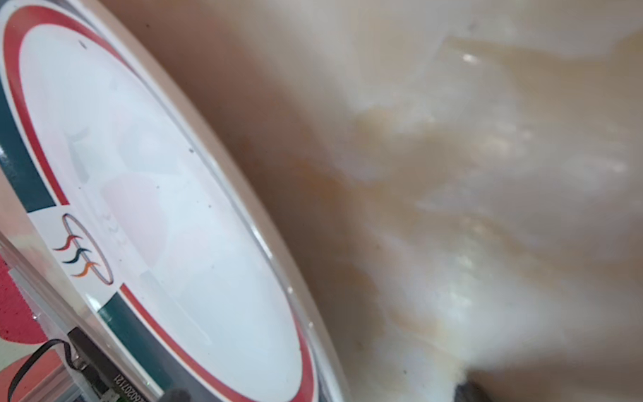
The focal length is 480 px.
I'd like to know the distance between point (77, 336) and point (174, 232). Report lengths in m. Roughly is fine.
~0.36 metres

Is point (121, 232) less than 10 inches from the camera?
yes

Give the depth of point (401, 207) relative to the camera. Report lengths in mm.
~84 millimetres

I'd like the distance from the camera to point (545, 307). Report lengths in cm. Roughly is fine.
~8 centimetres

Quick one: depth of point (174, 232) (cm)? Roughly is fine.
~14 centimetres

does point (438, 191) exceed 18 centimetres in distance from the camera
no

